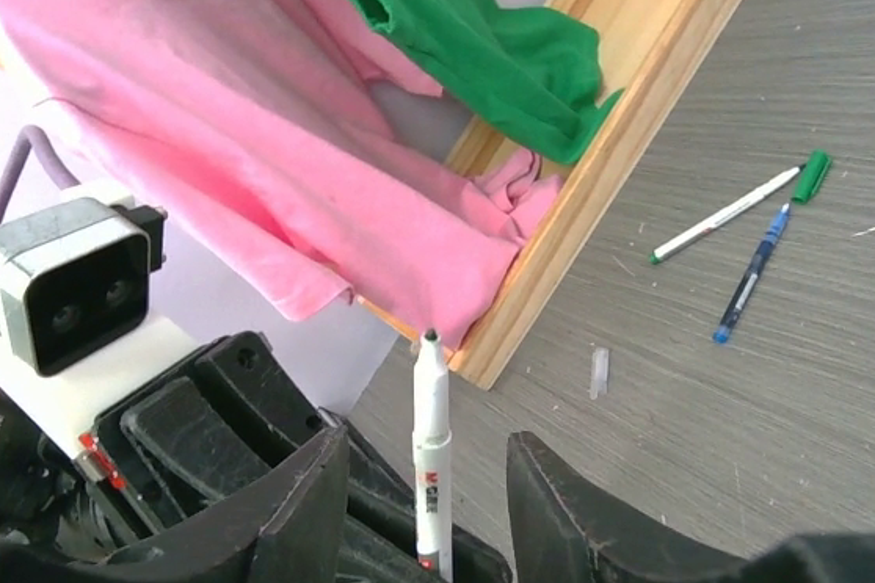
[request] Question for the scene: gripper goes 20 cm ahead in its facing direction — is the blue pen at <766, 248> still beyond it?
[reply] yep
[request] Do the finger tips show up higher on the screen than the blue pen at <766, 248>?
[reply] Nope.
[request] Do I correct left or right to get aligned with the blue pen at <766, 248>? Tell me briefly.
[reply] The lateral correction needed for the blue pen at <766, 248> is to the right.
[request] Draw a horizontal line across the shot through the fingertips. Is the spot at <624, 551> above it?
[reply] Nope.
